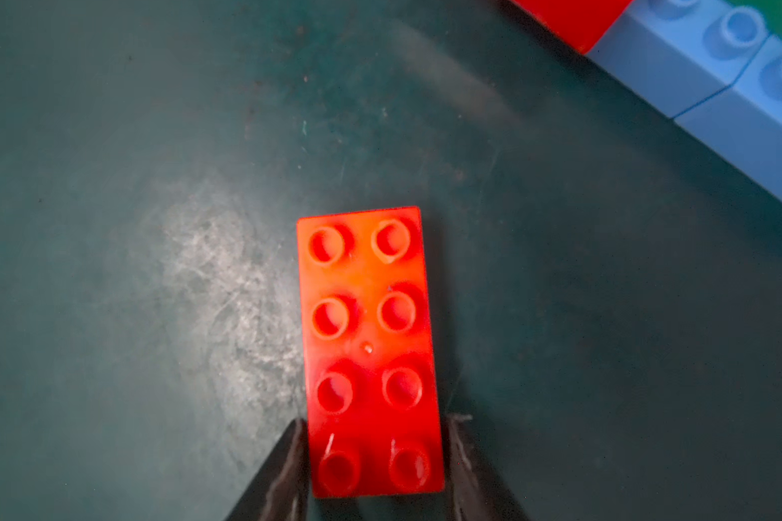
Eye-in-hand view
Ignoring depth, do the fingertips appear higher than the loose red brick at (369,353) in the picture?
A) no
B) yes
A
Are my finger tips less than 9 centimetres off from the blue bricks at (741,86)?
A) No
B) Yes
A
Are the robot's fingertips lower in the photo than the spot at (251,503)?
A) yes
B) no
B
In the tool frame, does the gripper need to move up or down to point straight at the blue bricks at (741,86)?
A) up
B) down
A
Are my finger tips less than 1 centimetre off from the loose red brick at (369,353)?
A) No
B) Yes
A
